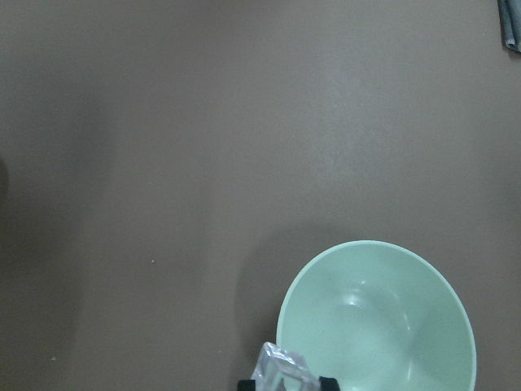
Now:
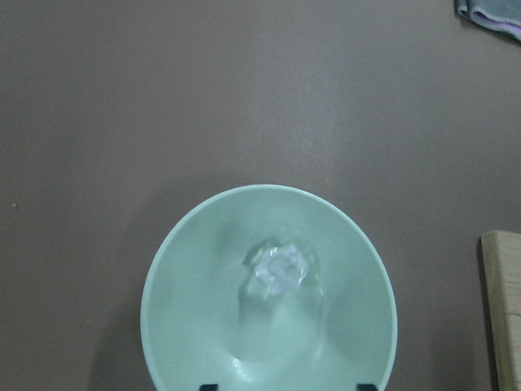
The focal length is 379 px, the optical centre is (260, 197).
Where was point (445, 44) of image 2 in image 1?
[495, 78]
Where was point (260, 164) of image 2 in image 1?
[340, 210]
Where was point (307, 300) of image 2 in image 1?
[393, 328]
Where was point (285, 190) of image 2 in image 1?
[375, 243]
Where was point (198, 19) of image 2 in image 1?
[275, 83]
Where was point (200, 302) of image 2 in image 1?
[307, 334]
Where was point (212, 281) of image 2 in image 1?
[315, 315]
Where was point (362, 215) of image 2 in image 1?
[432, 248]
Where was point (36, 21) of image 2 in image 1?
[148, 102]
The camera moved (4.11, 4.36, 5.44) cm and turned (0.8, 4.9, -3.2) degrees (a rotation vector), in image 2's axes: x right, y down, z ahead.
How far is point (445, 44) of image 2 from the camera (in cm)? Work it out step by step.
Same point in image 1: (495, 78)
Lens distortion: small
Without the rotation = (495, 78) rotated by (-0.8, -4.9, 3.2) degrees = (457, 101)
Shift in y = 101 - 44 = 57 px
Pixels from centre = 101 - 197 = -96 px
Depth = (focal length * move down - pixels from centre * move ahead) / shift = (379 * 4.36 - (-96) * 5.44) / 57 = (1652.44 - (-522.24)) / 57 = 2174.68 / 57 = 38.2 cm
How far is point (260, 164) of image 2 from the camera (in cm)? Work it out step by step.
Same point in image 1: (340, 210)
Lens distortion: small
Without the rotation = (340, 210) rotated by (-0.8, -4.9, 3.2) degrees = (306, 219)
Shift in y = 219 - 164 = 55 px
Pixels from centre = 219 - 197 = 22 px
Depth = (focal length * move down - pixels from centre * move ahead) / shift = (379 * 4.36 - 22 * 5.44) / 55 = (1652.44 - 119.68) / 55 = 1532.76 / 55 = 27.9 cm
